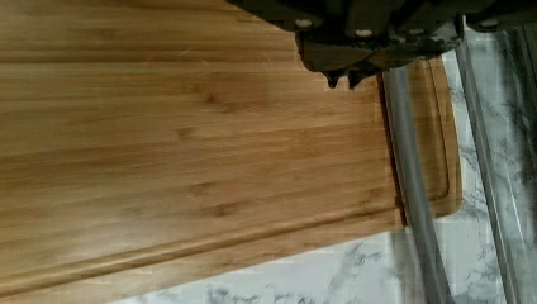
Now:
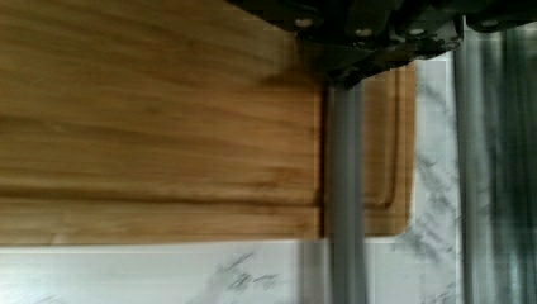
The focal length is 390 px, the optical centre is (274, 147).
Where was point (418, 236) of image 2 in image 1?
[473, 205]
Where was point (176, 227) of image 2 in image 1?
[323, 238]
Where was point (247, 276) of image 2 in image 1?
[363, 256]
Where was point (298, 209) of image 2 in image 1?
[386, 212]
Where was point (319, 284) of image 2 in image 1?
[408, 252]
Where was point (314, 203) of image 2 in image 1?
[396, 205]
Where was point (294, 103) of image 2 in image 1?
[371, 146]
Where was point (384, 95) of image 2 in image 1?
[429, 118]
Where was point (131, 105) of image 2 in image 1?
[286, 178]
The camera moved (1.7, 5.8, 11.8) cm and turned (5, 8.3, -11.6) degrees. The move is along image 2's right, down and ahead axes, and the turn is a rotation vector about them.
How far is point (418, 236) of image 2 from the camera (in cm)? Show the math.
Match in image 1: (473, 205)
Lens distortion: small
With the camera's turn undone = (473, 205) rotated by (-5, -8.3, 11.6) degrees = (392, 268)
Parallax in y = 268 − 236 = 32 px
Pixels from centre = 268 − 147 = 121 px
Depth = (focal length × move down − pixels from centre × move ahead) ÷ parallax = (390 × 5.8 − 121 × 11.8) ÷ 32 = (2262 − 1427.8) ÷ 32 = 834.2 ÷ 32 = 26.1 cm
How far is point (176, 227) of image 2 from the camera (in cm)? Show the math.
Match in image 1: (323, 238)
Lens distortion: small
With the camera's turn undone = (323, 238) rotated by (-5, -8.3, 11.6) degrees = (244, 277)
Parallax in x = 244 − 176 = 68 px
Pixels from centre = 244 − 274 = -30 px
Depth = (focal length × move right − pixels from centre × move ahead) ÷ parallax = (390 × 1.7 − (-30) × 11.8) ÷ 68 = (663 − (-354)) ÷ 68 = 1017 ÷ 68 = 15.0 cm
